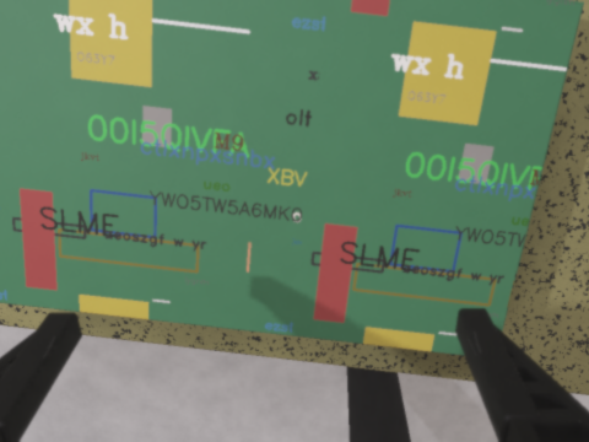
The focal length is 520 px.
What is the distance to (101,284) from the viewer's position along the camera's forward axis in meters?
0.189

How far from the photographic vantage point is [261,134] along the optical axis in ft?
0.551

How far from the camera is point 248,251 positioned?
0.181 meters

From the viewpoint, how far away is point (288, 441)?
1.215m

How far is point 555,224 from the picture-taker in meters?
0.208

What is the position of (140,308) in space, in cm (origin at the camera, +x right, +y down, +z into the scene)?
(-5.5, 3.2, 19.1)

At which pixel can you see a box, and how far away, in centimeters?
(265, 158), 17.0 centimeters

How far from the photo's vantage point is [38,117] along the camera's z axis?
17.2cm

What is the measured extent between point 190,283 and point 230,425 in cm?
112.6

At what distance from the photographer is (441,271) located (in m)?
0.178

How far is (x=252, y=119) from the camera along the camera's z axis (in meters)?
0.167

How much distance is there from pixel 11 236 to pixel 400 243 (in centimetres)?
13.5

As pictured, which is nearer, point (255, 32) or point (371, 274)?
point (255, 32)

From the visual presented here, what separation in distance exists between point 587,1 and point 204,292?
0.567ft

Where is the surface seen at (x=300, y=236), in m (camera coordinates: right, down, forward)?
(0.002, 0.005, 0.178)

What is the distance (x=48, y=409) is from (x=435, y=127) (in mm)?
1318
